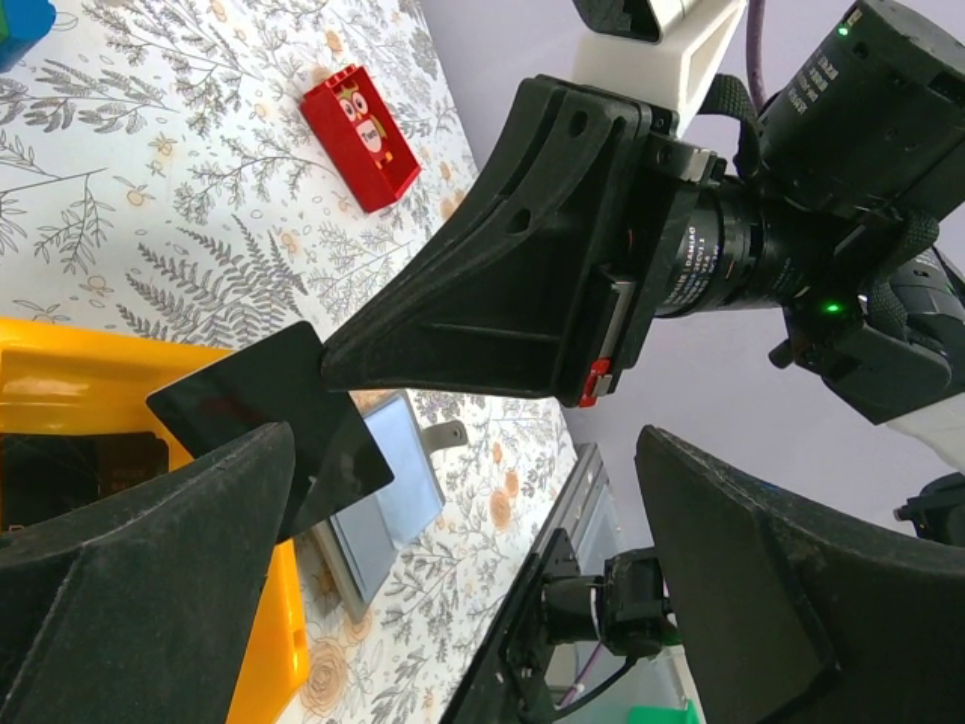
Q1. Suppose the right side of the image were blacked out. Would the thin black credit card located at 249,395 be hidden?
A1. no

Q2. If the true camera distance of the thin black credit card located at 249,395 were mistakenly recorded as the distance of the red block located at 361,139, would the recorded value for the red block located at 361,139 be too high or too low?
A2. too low

